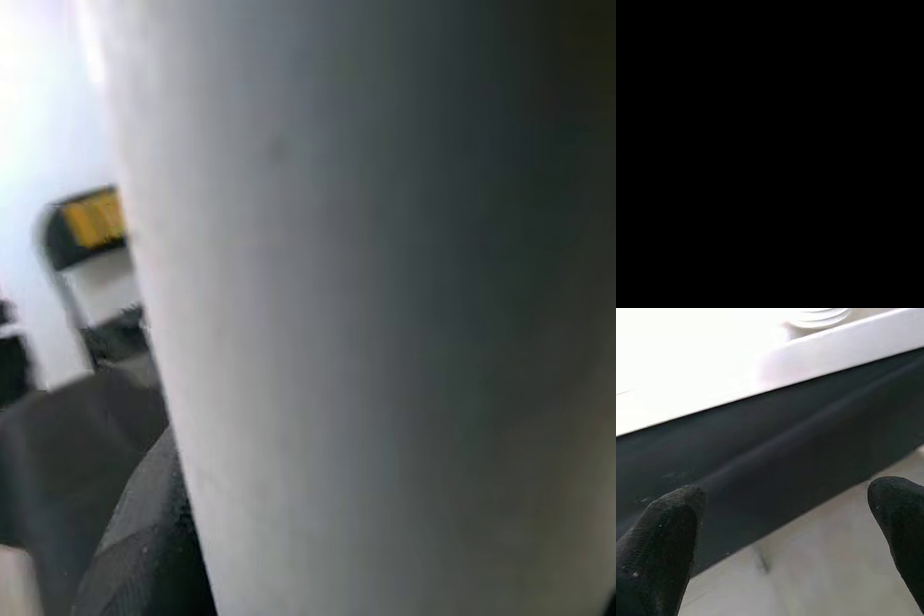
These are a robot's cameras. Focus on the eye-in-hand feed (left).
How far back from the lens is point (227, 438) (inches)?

about 2.2 in

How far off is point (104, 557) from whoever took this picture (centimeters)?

about 6.1 cm

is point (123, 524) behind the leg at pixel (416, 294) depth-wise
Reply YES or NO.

YES

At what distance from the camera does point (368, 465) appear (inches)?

about 2.0 in

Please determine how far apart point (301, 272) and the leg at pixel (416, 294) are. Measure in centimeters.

about 1.0 cm

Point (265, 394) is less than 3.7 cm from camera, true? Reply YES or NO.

NO

